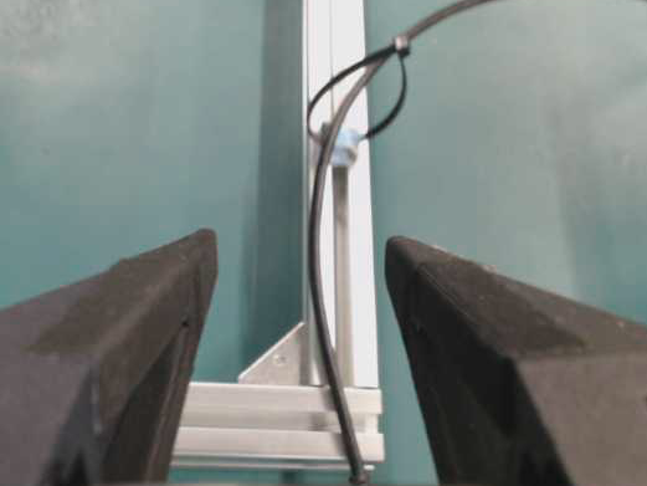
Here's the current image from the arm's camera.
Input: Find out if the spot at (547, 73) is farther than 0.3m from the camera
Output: yes
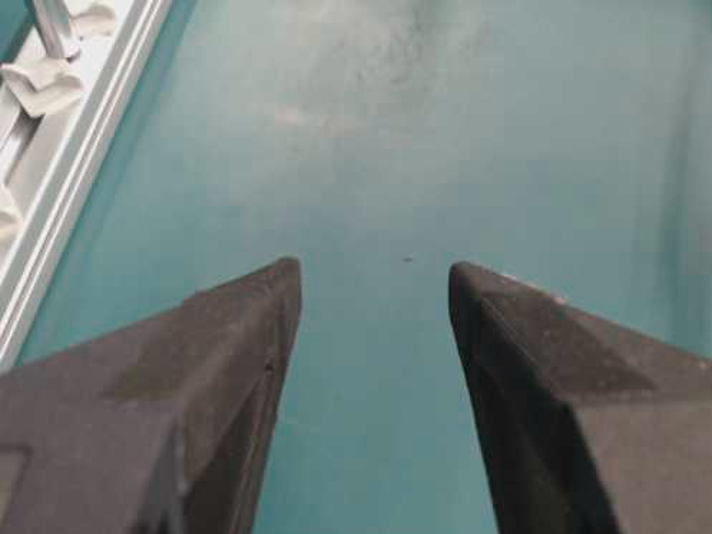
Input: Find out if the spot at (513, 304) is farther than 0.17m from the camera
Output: no
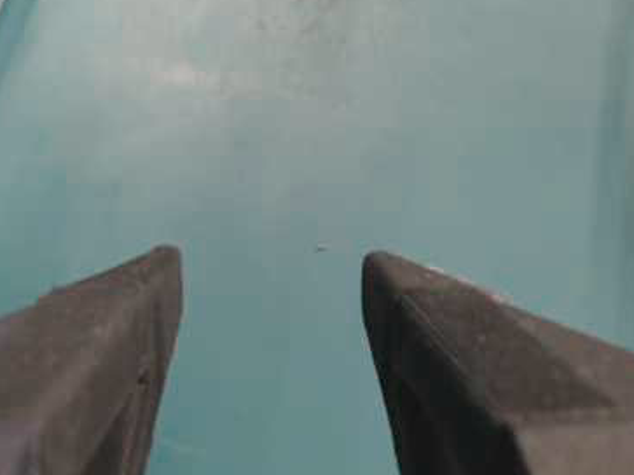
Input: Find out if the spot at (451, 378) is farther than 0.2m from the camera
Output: no
